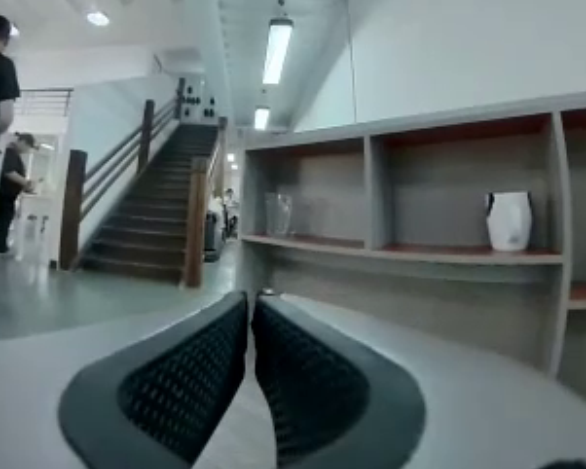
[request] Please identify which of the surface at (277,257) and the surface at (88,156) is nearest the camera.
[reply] the surface at (277,257)
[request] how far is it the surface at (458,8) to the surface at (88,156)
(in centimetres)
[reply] 371 centimeters
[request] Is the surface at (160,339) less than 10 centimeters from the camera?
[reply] yes
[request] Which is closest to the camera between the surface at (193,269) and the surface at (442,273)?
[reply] the surface at (442,273)
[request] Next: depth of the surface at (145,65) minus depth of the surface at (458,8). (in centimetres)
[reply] 289 centimeters
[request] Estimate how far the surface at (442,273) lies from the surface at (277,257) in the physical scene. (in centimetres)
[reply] 41 centimeters
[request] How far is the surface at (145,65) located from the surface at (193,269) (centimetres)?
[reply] 334 centimeters
